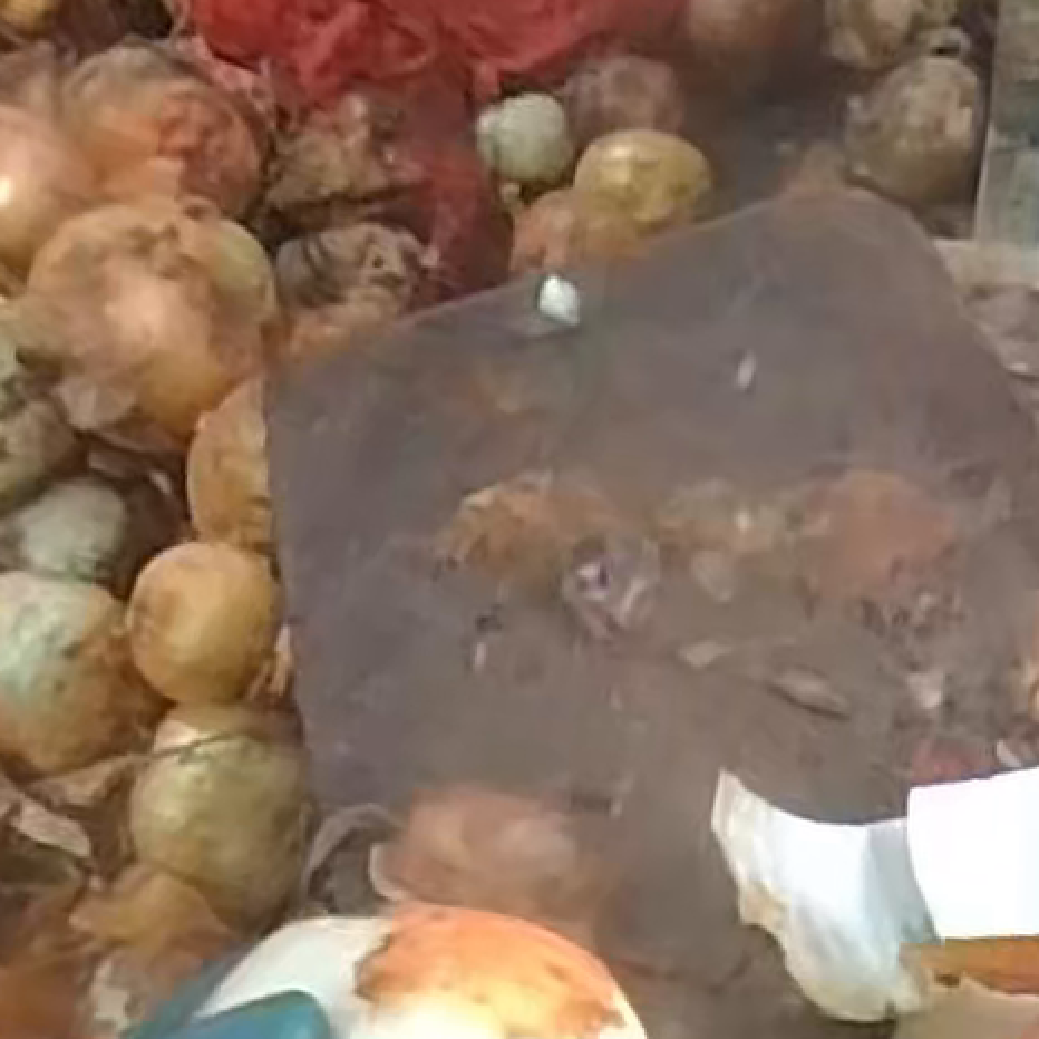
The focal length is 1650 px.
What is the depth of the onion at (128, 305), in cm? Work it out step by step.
Opposite edges: (12, 312), (276, 312)
True size ≈ 10.8 cm
Size in the image = 276 - 12 = 264 px
Depth = focal length · true size / size in the image = 1650 · 10.8 / 264 = 67.5 cm
